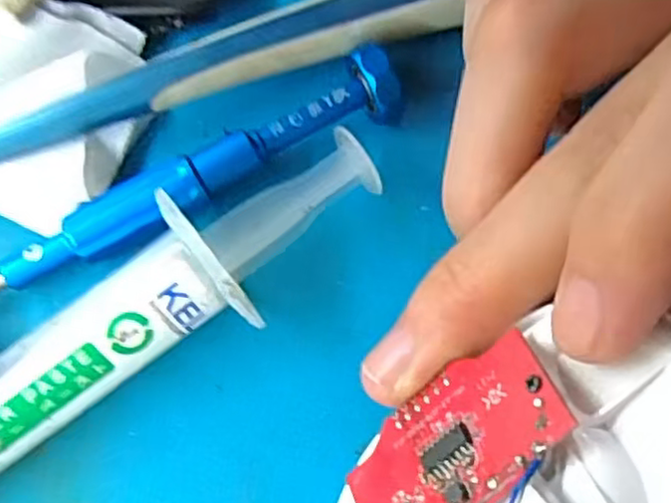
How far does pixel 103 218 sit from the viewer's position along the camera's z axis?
148mm

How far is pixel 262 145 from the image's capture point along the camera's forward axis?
0.153 meters

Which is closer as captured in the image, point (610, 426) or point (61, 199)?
point (610, 426)

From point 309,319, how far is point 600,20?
0.080 metres

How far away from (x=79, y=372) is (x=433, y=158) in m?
0.088

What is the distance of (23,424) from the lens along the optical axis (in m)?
0.130

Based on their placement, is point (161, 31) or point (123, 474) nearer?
point (123, 474)

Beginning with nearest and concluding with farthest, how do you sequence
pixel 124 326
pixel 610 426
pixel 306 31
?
pixel 610 426 → pixel 124 326 → pixel 306 31

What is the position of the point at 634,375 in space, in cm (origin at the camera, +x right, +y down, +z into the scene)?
(4.4, 1.8, 9.8)

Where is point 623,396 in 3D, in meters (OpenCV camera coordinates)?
(0.043, 0.022, 0.099)

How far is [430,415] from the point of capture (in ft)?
0.376

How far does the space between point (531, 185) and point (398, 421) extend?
0.046m

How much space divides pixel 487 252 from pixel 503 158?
0.018m

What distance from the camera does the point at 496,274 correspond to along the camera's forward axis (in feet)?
0.369

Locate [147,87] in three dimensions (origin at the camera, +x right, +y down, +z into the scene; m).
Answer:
(-0.039, -0.033, 0.153)

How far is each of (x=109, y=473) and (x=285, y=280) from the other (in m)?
0.055

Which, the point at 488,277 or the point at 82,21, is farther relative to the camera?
the point at 82,21

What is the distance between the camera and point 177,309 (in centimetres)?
13.4

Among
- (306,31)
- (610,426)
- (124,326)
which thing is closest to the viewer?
(610,426)

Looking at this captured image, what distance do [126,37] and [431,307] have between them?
0.323 feet

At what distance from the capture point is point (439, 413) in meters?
0.113

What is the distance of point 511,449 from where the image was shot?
0.101 metres

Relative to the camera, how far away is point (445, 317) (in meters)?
0.115
